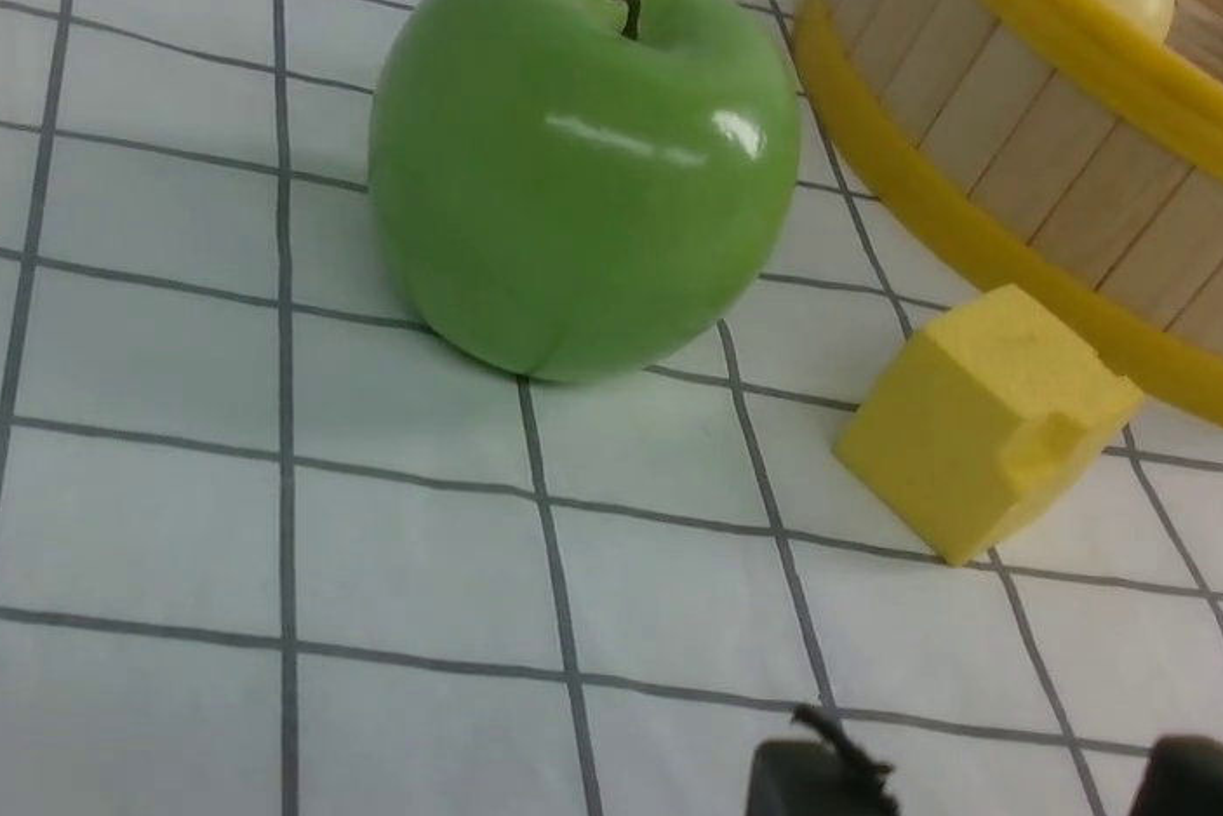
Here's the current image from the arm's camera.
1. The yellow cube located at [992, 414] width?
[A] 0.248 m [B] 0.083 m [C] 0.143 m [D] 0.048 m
[D]
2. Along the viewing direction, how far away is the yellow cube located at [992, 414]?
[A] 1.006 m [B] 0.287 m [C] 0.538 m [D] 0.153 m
[B]
